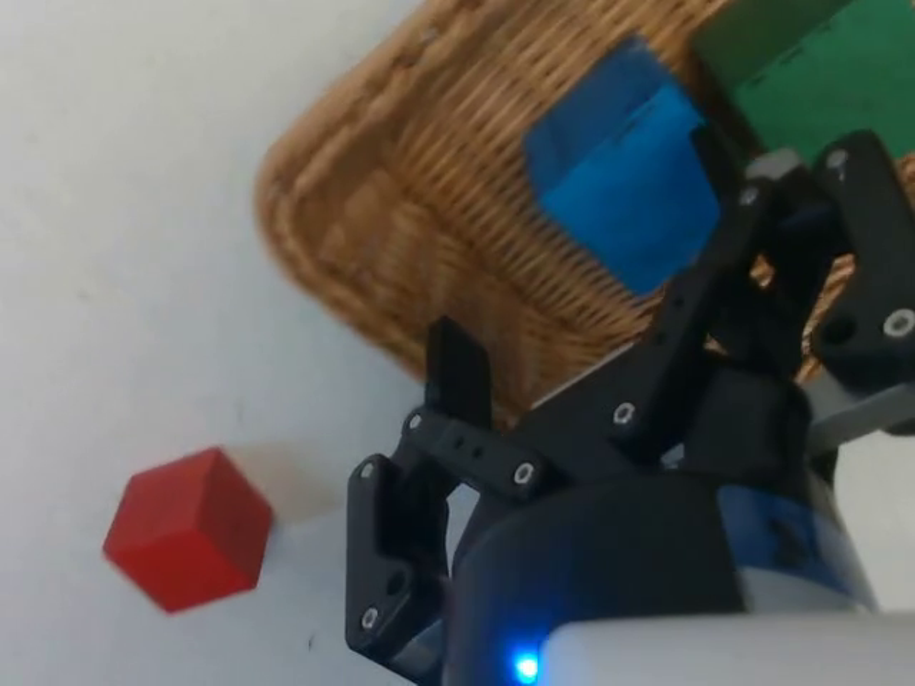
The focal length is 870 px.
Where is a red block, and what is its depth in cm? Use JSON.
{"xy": [189, 532], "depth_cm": 36.9}
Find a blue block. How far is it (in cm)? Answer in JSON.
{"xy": [615, 167], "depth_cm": 24.6}
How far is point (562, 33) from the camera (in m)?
0.28
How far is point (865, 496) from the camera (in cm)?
42.8
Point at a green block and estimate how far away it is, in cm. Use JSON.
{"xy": [831, 82], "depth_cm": 23.0}
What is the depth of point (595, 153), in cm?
24.4
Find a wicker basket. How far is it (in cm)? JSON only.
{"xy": [395, 203], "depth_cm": 30.5}
